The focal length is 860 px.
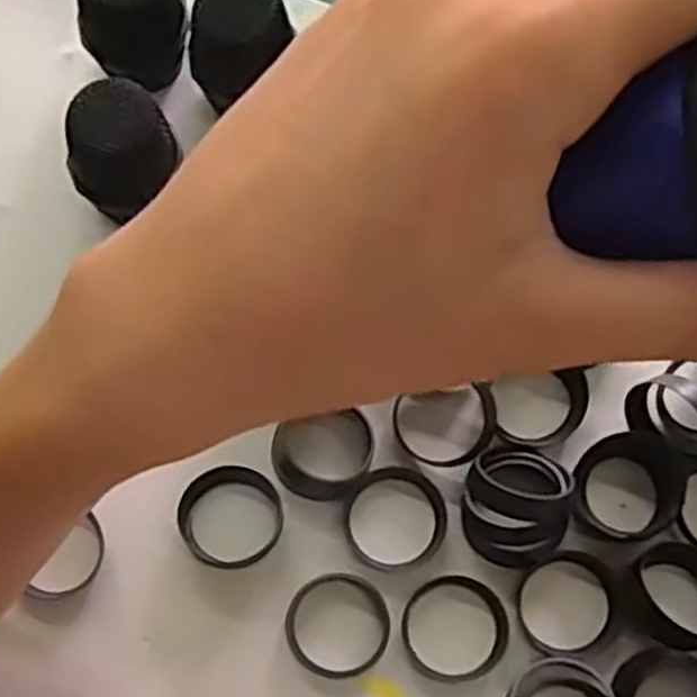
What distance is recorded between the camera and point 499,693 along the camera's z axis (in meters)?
0.347

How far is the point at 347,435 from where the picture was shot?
1.231 feet

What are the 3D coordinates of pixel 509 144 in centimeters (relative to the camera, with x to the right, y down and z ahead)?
(2.6, -3.2, 15.0)

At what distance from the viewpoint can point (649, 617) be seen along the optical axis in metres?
0.359

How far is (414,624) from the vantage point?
357mm

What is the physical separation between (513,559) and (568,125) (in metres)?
0.239

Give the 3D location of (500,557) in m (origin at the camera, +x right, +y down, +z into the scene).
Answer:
(0.063, 0.088, 0.356)

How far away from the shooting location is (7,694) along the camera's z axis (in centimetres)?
33.9

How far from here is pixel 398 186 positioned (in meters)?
0.150

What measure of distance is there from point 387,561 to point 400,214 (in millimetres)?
242

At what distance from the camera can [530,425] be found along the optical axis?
0.385 metres

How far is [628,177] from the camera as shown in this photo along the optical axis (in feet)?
0.520

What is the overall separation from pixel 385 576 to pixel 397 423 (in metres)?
0.067

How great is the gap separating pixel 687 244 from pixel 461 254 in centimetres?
4.0

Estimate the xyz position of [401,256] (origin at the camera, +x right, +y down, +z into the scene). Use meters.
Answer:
(0.009, -0.015, 0.154)

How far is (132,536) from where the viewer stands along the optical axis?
361mm
